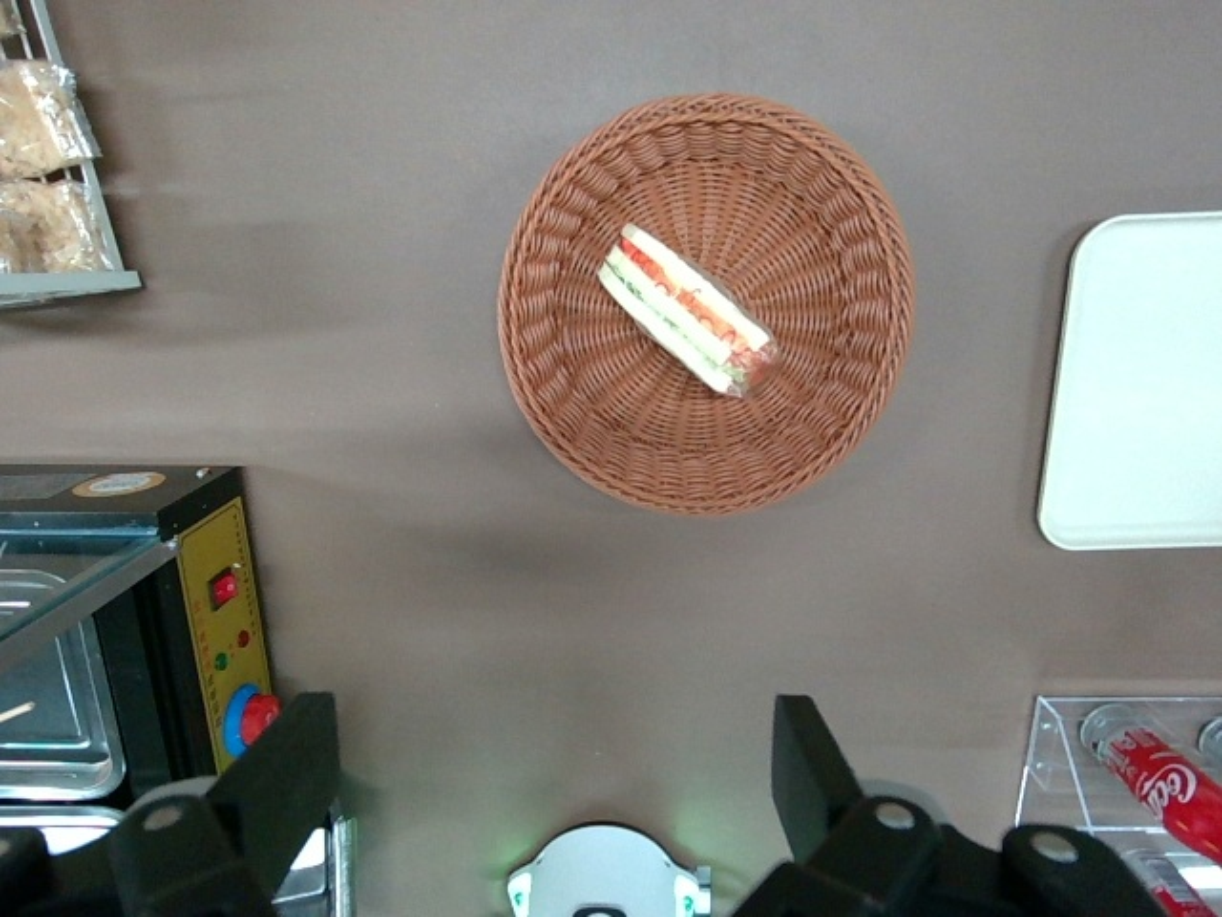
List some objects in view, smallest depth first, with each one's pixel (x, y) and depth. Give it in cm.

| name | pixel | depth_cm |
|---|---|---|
| packaged bread | [676, 302] | 49.3 |
| black toaster oven | [134, 658] | 51.8 |
| packaged bread | [65, 234] | 53.2 |
| brown wicker basket | [760, 193] | 54.1 |
| metal baking tray | [65, 747] | 57.5 |
| red cola bottle | [1177, 791] | 58.2 |
| white tray | [1135, 451] | 59.9 |
| metal baking tray | [317, 883] | 66.1 |
| clear plastic bin | [1062, 782] | 69.3 |

